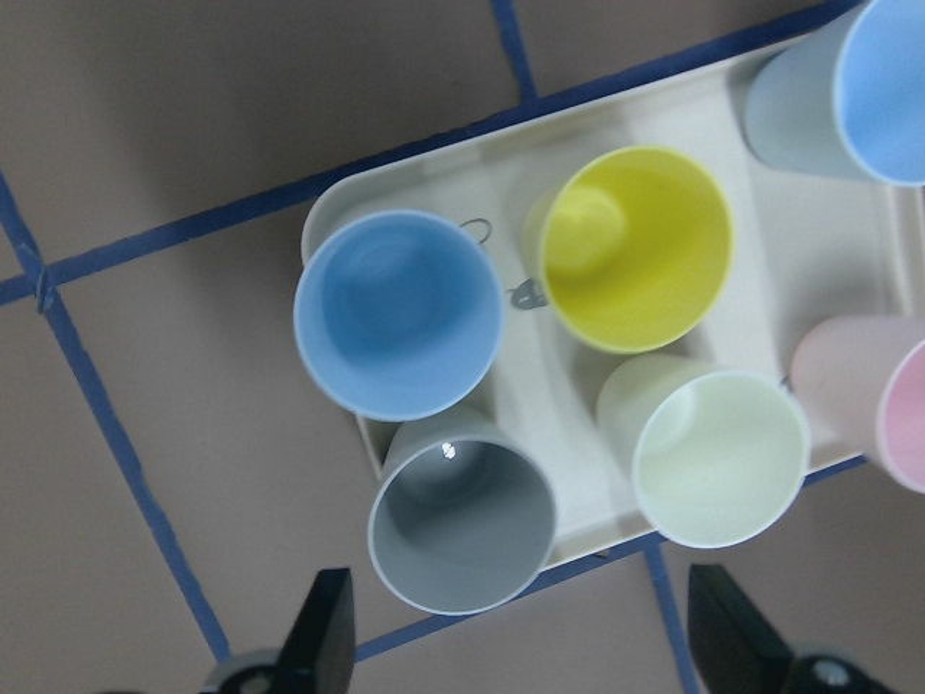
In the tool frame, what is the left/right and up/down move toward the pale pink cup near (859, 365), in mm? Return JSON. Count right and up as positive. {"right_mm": 162, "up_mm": 35}
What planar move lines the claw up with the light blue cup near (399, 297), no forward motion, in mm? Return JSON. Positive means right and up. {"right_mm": -45, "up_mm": 64}
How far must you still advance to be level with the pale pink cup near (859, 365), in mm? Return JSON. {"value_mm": 145}
